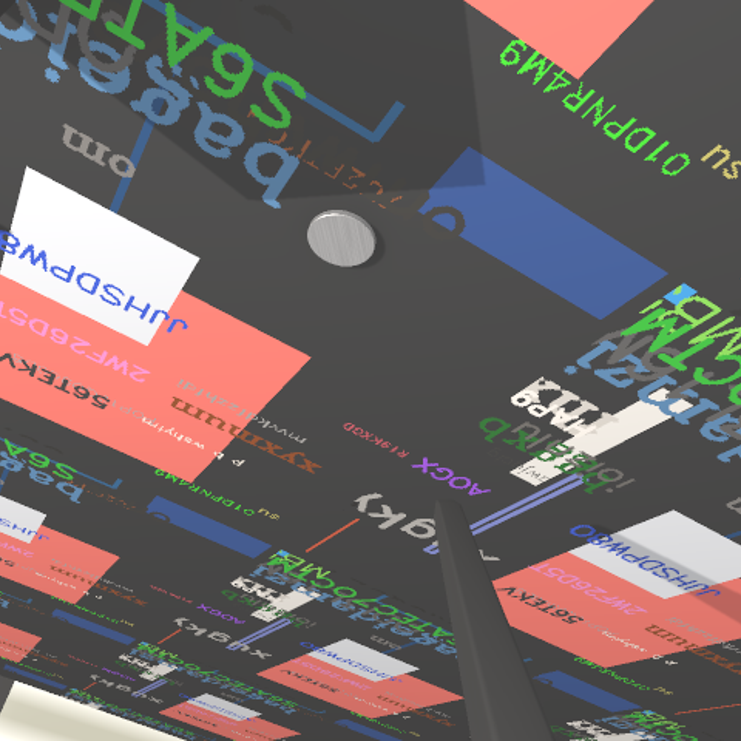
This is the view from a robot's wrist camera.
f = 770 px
Input: Must the jaws be moved left so they line up with the coin near 341,238? (Y/N)
Output: N.
Input: Must the jaws be moved left so they line up with pixel 334,315? (Y/N)
Output: N.
Input: Must the jaws be moved left so they line up with pixel 274,73? (Y/N)
Output: N.
Input: Must the jaws be moved left so they line up with pixel 533,338? (Y/N)
Output: N.
Input: Along the line the hand is pointing, how far ahead of the fingertips does the coin near 341,238 lie? Tell me briefly.
Output: 8.7 cm ahead.
